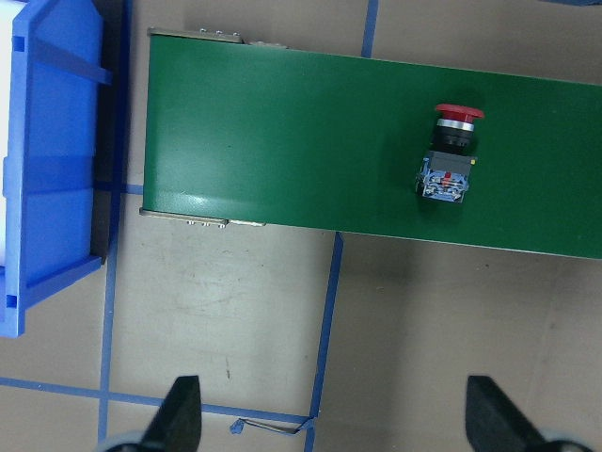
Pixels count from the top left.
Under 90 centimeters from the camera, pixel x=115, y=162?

yes

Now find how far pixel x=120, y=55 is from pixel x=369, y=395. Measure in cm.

roughly 44.7 centimeters

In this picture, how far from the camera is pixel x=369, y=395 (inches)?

roughly 19.3 inches

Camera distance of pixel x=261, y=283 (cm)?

roughly 47.2 centimeters

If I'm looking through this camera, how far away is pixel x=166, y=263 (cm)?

roughly 47.0 centimeters

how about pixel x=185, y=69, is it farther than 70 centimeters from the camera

no

